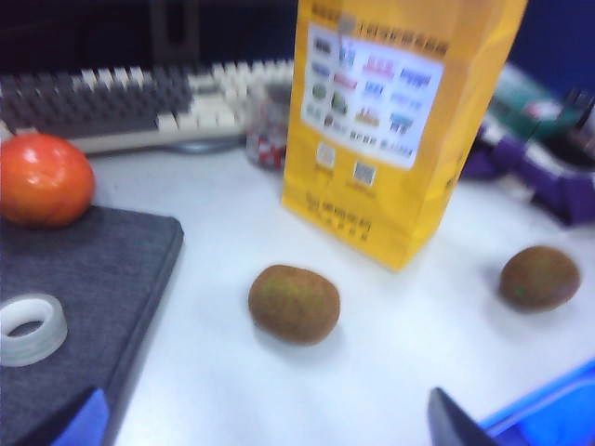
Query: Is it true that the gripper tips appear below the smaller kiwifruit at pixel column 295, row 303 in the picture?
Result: yes
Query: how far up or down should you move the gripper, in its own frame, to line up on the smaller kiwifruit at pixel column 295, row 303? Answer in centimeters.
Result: 11.5 cm down
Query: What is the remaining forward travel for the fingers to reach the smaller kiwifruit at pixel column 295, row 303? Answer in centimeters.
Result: around 17.0 cm
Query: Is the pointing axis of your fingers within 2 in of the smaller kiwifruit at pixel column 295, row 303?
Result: no
